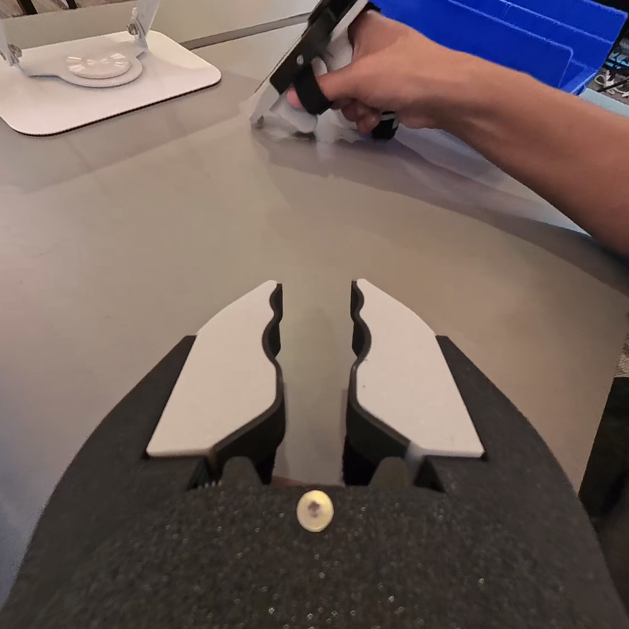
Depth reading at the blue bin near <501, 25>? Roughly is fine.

27 cm

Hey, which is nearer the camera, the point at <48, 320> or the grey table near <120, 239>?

the point at <48, 320>

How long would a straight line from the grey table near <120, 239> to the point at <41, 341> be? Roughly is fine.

9 cm

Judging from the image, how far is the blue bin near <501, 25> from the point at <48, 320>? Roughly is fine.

45 cm

